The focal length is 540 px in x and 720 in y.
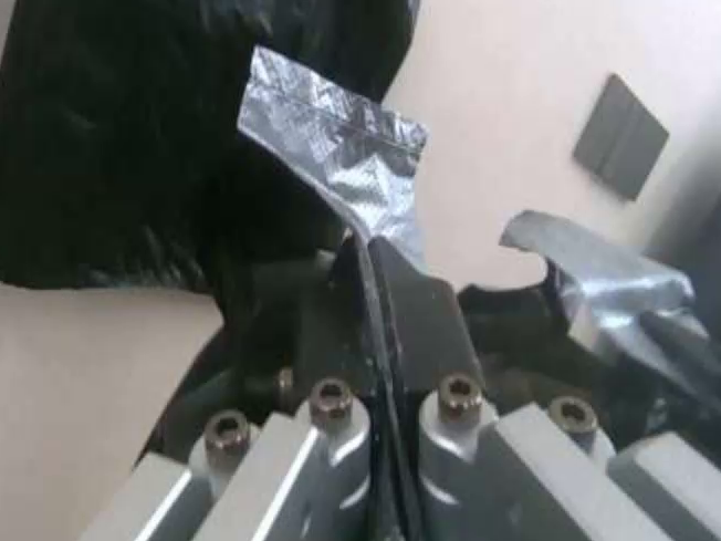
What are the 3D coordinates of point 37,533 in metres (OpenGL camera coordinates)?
(-0.319, -0.195, -0.523)

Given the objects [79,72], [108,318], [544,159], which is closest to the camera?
[79,72]

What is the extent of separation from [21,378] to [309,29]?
12.97 inches

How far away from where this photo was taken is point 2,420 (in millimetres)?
454

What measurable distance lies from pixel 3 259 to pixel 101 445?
20.8 centimetres

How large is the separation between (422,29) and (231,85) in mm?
207

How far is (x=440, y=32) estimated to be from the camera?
1.731 feet

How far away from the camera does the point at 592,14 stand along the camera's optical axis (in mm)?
622

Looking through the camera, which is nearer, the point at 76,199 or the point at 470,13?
the point at 76,199

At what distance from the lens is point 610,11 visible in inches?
25.05

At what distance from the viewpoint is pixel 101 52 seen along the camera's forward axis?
1.101 ft

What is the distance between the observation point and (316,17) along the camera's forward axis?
1.409 ft

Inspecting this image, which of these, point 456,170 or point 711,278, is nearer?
point 456,170

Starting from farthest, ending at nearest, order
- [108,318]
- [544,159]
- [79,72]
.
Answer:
1. [544,159]
2. [108,318]
3. [79,72]

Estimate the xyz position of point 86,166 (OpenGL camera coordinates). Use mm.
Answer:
(-190, 54, -361)

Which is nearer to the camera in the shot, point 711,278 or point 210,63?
point 210,63

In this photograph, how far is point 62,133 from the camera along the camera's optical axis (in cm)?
34.1

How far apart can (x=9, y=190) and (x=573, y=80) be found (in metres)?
0.593

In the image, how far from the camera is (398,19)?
1.530 feet

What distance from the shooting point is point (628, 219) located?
83.3 centimetres

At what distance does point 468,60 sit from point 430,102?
5.2 centimetres

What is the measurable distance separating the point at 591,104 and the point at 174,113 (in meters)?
0.525

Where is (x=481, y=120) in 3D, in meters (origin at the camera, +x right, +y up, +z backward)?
(0.134, 0.126, -0.604)
